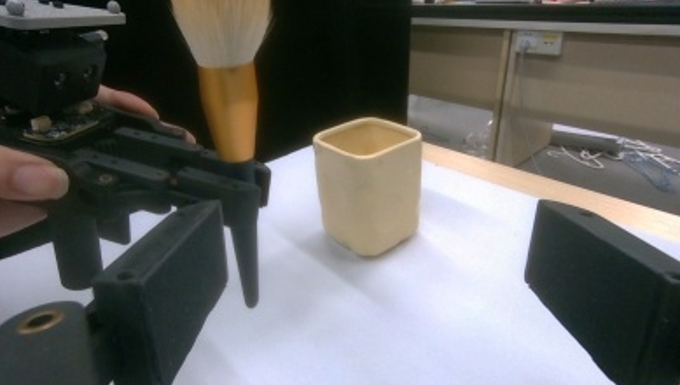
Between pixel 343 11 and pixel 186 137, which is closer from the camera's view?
pixel 186 137

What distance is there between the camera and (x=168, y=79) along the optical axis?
89.6cm

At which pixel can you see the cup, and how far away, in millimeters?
(367, 186), 323 millimeters

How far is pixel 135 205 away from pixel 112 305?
13.0cm

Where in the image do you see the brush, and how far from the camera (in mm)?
[228, 97], 162 mm

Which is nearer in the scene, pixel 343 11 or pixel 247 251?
pixel 247 251

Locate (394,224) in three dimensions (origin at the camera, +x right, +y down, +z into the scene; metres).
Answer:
(0.051, 0.030, 0.358)

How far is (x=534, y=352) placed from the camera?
26.6 cm

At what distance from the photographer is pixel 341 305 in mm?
318

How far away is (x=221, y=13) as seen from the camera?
0.464 feet

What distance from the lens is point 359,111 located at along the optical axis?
4.770 feet

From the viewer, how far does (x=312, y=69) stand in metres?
1.215

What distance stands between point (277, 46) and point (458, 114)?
1466mm

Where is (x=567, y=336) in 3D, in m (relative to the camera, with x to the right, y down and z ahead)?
(0.166, 0.106, 0.275)

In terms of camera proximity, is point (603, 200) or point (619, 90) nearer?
point (603, 200)

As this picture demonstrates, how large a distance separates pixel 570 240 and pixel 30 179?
0.196 metres

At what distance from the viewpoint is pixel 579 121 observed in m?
1.505

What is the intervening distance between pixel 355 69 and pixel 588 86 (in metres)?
0.881

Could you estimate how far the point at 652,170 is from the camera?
183.3 centimetres
